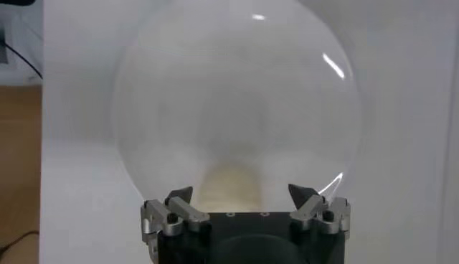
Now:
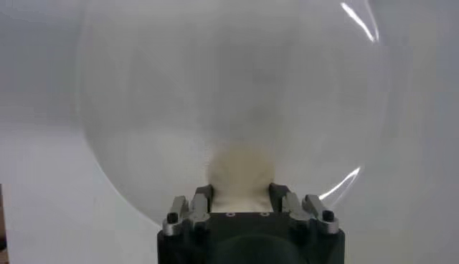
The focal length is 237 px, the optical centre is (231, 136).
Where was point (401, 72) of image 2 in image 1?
[374, 107]
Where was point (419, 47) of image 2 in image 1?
[387, 87]
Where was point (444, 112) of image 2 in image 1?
[412, 141]
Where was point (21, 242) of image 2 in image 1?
[51, 250]
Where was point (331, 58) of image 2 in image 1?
[316, 96]
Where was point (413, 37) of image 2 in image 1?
[382, 79]
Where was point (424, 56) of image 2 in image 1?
[392, 94]
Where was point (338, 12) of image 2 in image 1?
[320, 61]
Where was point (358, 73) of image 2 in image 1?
[338, 108]
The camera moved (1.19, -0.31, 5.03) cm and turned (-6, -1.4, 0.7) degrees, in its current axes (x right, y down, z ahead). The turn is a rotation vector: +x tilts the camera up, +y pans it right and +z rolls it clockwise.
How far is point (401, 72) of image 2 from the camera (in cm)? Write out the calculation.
Same point in image 1: (374, 107)
Lens distortion: small
Corrected for the turn = (374, 107) rotated by (6, 1.4, -0.7) degrees = (384, 79)
Disparity in x = 384 - 401 = -17 px
Pixels from centre = 384 - 231 = 153 px
Depth = (focal length × move right - pixels from centre × move ahead) / disparity = (237 × 1.19 - 153 × 5.03) / (-17) = (282.03 - 769.59) / (-17) = -487.56 / (-17) = 28.7 cm
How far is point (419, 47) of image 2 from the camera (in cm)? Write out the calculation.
Same point in image 1: (387, 87)
Lens distortion: small
Corrected for the turn = (387, 87) rotated by (6, 1.4, -0.7) degrees = (399, 57)
Disparity in x = 399 - 419 = -20 px
Pixels from centre = 399 - 231 = 168 px
Depth = (focal length × move right - pixels from centre × move ahead) / disparity = (237 × 1.19 - 168 × 5.03) / (-20) = (282.03 - 845.04) / (-20) = -563.01 / (-20) = 28.2 cm
